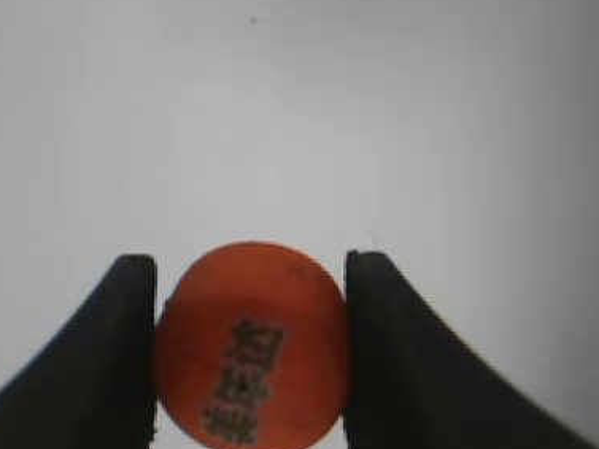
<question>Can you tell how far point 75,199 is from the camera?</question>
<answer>around 26 centimetres</answer>
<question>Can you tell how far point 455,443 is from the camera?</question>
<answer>around 7 centimetres</answer>
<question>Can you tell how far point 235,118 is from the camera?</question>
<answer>around 24 centimetres</answer>
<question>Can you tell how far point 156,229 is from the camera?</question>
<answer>around 26 centimetres</answer>
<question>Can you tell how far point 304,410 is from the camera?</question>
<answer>around 11 centimetres</answer>
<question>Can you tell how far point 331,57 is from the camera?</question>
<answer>around 23 centimetres</answer>
